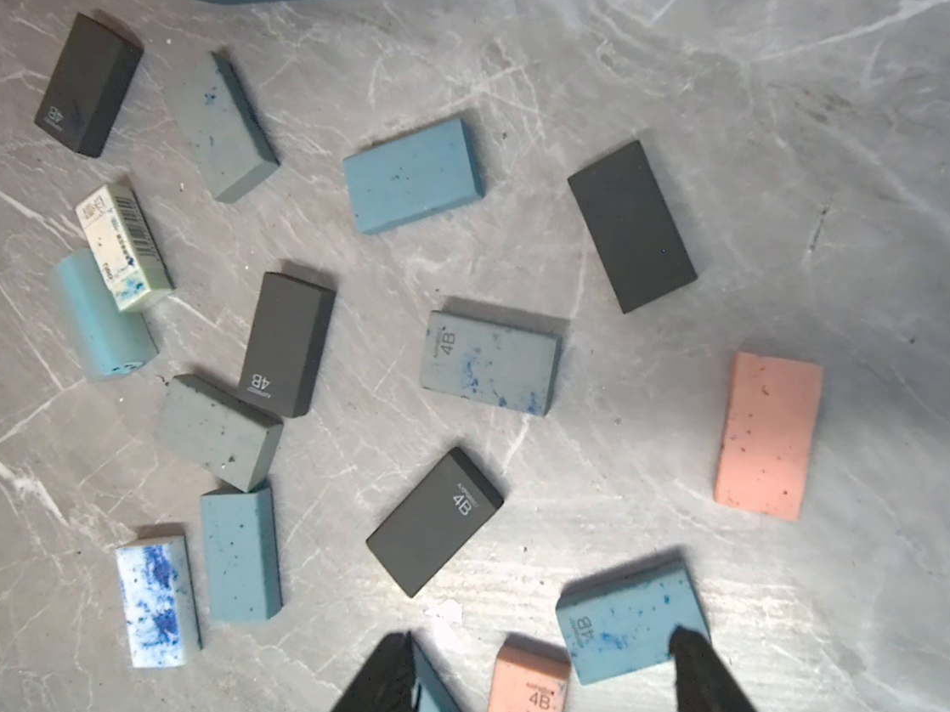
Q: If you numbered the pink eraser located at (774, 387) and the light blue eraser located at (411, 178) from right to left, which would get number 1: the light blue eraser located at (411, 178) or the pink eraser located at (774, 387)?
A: The pink eraser
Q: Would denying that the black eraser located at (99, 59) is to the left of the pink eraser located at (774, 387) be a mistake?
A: Yes
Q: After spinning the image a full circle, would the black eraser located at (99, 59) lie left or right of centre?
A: Left
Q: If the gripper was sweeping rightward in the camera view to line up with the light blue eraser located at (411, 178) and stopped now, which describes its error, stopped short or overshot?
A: Overshot
